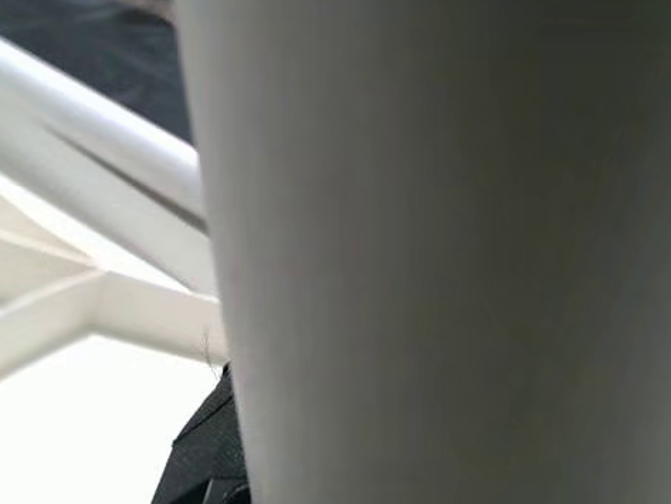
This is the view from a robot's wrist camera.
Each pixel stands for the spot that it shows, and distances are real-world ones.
distance the spot at pixel column 471, row 14 and the spot at pixel column 352, row 456
about 4.0cm

I'd like the distance from the camera to the spot at pixel column 471, row 14.
about 3.7cm

What distance separates the spot at pixel column 344, row 151 from the camera?
about 4.3cm

Is the spot at pixel column 312, row 385 more distant from the camera than 7.5cm? (yes/no)
no

Give the 3D distance separating the spot at pixel column 312, row 385 and the spot at pixel column 654, row 500.
about 3.6cm

Please compute the straight-line distance between the spot at pixel column 202, row 500 and the spot at pixel column 300, row 327.
about 2.7cm

